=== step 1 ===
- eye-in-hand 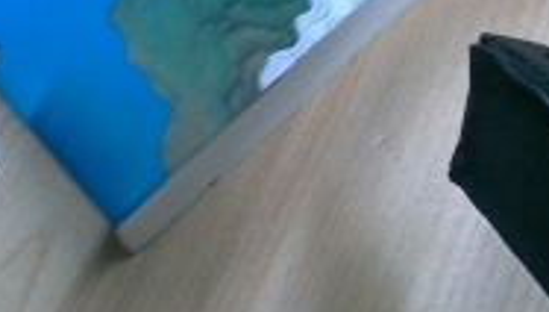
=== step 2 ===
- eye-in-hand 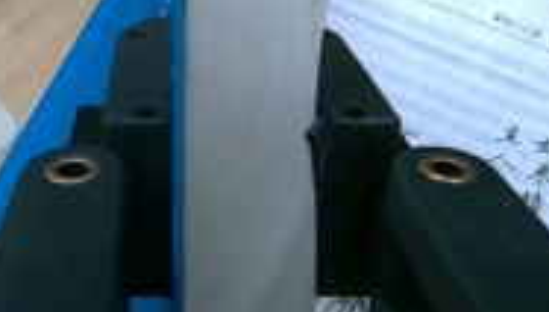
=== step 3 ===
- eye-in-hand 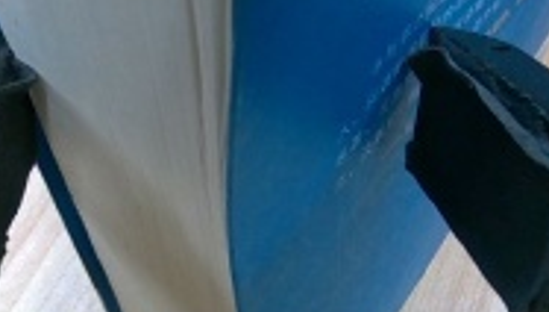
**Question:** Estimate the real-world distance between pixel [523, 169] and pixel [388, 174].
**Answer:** 0.053 m

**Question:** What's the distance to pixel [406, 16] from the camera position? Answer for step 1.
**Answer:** 0.150 m

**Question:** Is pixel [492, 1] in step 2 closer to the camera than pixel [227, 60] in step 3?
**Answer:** No

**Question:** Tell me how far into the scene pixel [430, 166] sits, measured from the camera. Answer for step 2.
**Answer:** 0.080 m

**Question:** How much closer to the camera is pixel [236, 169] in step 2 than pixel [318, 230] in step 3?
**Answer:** 0.037 m

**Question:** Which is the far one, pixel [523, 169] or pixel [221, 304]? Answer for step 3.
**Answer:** Pixel [221, 304]

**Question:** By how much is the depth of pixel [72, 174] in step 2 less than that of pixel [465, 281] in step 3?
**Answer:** 0.123 m

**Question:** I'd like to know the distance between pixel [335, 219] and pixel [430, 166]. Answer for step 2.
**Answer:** 0.016 m

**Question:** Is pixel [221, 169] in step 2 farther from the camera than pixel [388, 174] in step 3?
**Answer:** No

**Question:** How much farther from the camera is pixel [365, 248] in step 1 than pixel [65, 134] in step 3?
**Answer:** 0.036 m

